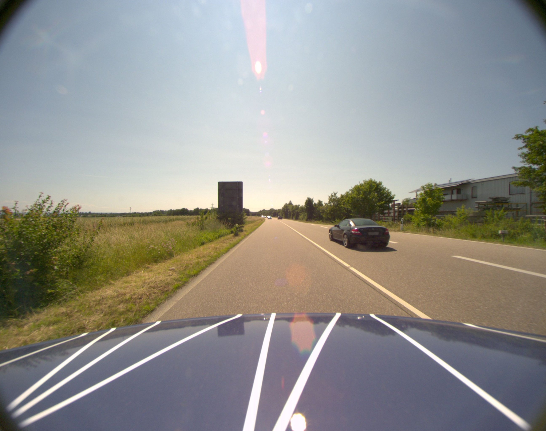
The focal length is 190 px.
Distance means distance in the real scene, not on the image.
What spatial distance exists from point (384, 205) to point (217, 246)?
30.2 metres

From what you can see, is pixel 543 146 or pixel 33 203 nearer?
pixel 33 203

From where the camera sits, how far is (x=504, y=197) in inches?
1232

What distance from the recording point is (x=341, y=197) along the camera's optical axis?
37085 millimetres

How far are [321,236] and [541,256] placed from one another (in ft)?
30.6

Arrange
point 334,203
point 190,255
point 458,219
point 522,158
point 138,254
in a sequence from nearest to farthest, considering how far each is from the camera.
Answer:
point 138,254 < point 190,255 < point 522,158 < point 458,219 < point 334,203

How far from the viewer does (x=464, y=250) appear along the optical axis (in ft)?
25.7

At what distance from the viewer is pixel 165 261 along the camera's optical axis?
755 cm

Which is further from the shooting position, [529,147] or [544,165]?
[529,147]

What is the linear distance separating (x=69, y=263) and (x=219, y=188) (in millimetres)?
16990

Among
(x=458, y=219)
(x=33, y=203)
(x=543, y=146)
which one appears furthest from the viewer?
(x=458, y=219)

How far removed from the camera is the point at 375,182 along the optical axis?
1232 inches

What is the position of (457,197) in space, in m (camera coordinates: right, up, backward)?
(38.53, 4.16, -40.39)

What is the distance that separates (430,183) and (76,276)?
24707 millimetres

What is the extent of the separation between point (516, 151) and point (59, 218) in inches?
819

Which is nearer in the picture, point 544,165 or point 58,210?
point 58,210

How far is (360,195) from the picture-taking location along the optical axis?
26.7 metres

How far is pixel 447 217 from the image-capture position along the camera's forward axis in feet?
73.5

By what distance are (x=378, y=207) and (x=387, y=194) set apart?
27.2ft

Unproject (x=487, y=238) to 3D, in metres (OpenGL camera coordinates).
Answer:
(17.72, -1.72, -15.91)

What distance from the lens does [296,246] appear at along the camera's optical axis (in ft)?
32.7

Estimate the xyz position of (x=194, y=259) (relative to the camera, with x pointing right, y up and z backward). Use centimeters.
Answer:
(-320, -167, -767)

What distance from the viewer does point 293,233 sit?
17.3 m
